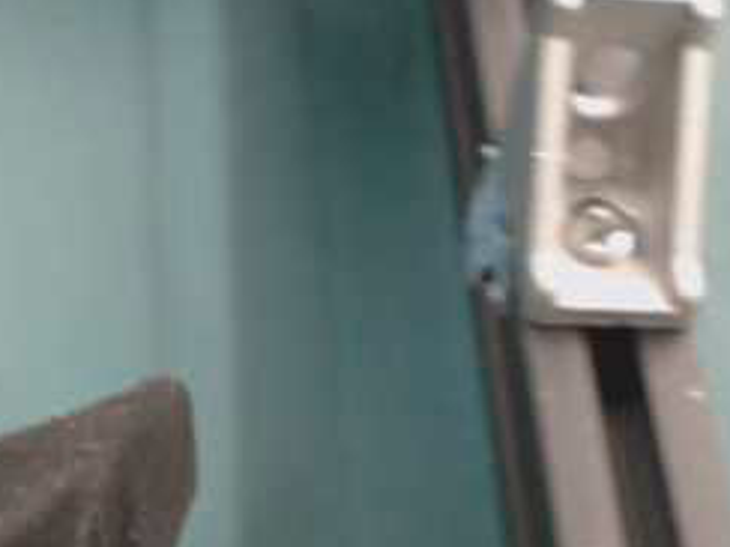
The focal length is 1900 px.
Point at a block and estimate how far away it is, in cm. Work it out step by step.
Position in the image: (608, 147)
Edge pixels: (528, 145), (707, 156)
Size in the image = √((707 - 528)² + (156 - 145)²) = 179 px
True size ≈ 2.0 cm
Distance from the camera = focal length · true size / size in the image = 1900 · 2.0 / 179 = 21.2 cm
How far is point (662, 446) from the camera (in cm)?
19.8
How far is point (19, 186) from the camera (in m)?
0.255
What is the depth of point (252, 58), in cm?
28.2
